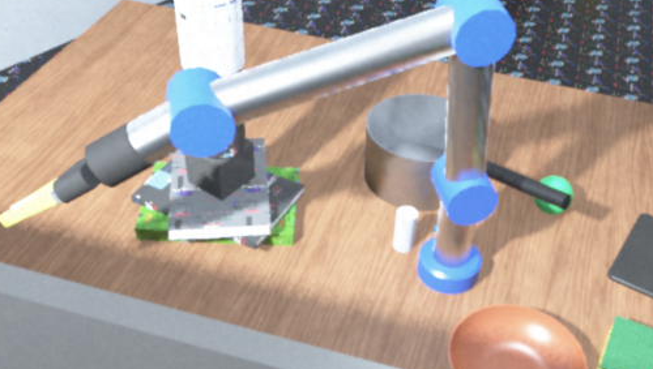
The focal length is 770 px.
line length the cylinder at (405,228) to the jar at (209,11) - 377 mm
viewer distance to the bowl at (517,356) - 912 mm
foreground pick, the cylinder at (405,228) vs the pot at (425,140) - the cylinder
lens-to-surface at (139,124) distance - 777 mm
